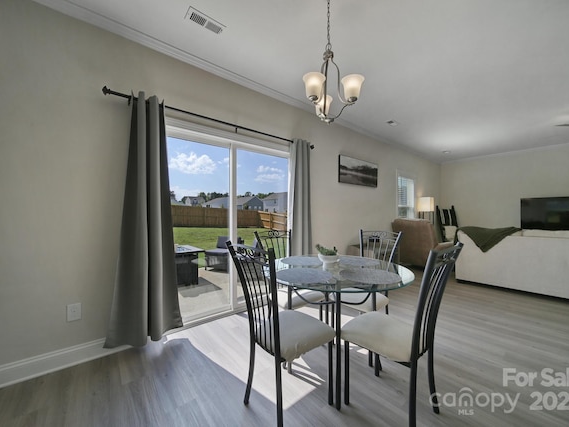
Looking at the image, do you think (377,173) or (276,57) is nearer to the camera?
(276,57)

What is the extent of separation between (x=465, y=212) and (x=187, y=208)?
7176mm

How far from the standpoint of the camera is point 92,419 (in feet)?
4.35

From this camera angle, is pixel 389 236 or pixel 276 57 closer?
pixel 276 57

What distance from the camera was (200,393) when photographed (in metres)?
1.53

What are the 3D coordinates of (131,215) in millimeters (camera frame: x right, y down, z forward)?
(-1239, 17, 1941)

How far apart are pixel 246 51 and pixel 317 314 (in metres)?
2.79

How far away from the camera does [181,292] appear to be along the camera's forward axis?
246cm

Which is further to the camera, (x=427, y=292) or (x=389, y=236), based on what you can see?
(x=389, y=236)

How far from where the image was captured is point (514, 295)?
134 inches

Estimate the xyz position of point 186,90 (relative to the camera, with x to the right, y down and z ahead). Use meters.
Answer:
(-0.96, -1.21, 2.35)

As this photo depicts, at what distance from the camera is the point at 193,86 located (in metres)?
2.40

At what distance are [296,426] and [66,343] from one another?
1766 mm

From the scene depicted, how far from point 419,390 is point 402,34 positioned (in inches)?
106

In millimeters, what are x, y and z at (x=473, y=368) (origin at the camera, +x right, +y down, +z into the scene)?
(1431, 1173, 1795)

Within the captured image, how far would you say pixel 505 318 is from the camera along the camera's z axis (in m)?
2.64

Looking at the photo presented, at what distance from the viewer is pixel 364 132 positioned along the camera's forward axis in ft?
14.3

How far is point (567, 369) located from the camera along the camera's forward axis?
5.80 feet

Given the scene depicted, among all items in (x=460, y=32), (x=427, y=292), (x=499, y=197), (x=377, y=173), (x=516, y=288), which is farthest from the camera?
(x=499, y=197)

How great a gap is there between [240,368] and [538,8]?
3400 mm

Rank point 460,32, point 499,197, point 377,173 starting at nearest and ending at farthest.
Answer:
point 460,32 < point 377,173 < point 499,197

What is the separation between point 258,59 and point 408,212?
16.4 ft

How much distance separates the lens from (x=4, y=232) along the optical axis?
5.19ft
